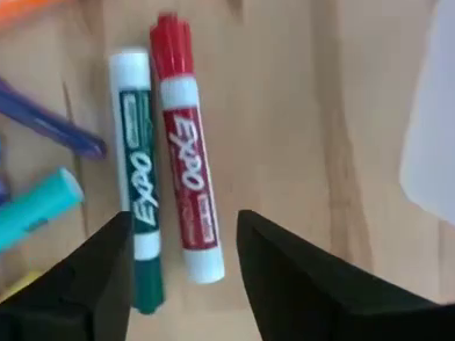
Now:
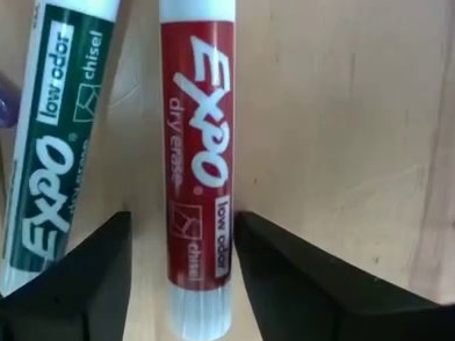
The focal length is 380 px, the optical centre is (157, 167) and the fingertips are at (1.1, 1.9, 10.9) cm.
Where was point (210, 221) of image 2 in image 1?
[196, 209]
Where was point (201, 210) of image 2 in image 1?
[190, 203]
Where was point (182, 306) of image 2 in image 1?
[189, 261]
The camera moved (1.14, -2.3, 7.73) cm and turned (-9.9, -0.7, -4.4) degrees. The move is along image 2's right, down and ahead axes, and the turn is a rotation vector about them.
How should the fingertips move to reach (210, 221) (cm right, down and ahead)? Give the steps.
In image 1: (196, 209)
Lens distortion: small
With the camera's turn undone = (196, 209) rotated by (9.9, 0.7, 4.4) degrees = (200, 146)
Disparity in y = 146 − 221 = -75 px
Pixels from centre = 146 − 167 = -21 px
Depth = (focal length × move down − pixels from centre × move ahead) ÷ disparity = (380 × (-2.3) − (-21) × 7.73) ÷ (-75) = (-874 − (-162.33)) ÷ (-75) = -711.67 ÷ (-75) = 9.5 cm
Right of the camera = (x − centre x) × depth ÷ focal length = (210 − 157) × 9.5 ÷ 380 = 1.3 cm
Down from the camera = (y − centre y) × depth ÷ focal length = (221 − 167) × 9.5 ÷ 380 = 1.4 cm
From the fingertips = (right, down, depth) − fingertips = (1.3, 1.4, 9.5) − (1.1, 1.9, 10.9) = (0.2, -0.5, -1.4) cm
Would closing now pinch that exact spot? yes
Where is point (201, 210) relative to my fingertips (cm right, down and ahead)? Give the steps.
In image 1: (190, 203)
Lens distortion: small
With the camera's turn undone = (190, 203) rotated by (9.9, 0.7, 4.4) degrees = (194, 140)
Disparity in y = 140 − 210 = -70 px
Pixels from centre = 140 − 167 = -27 px
Depth = (focal length × move down − pixels from centre × move ahead) ÷ disparity = (380 × (-2.3) − (-27) × 7.73) ÷ (-70) = (-874 − (-208.71)) ÷ (-70) = -665.29 ÷ (-70) = 9.5 cm
Right of the camera = (x − centre x) × depth ÷ focal length = (201 − 157) × 9.5 ÷ 380 = 1.1 cm
Down from the camera = (y − centre y) × depth ÷ focal length = (210 − 167) × 9.5 ÷ 380 = 1.1 cm
From the fingertips = (right, down, depth) − fingertips = (1.1, 1.1, 9.5) − (1.1, 1.9, 10.9) = (0.0, -0.8, -1.4) cm
Would closing now pinch that exact spot? maybe
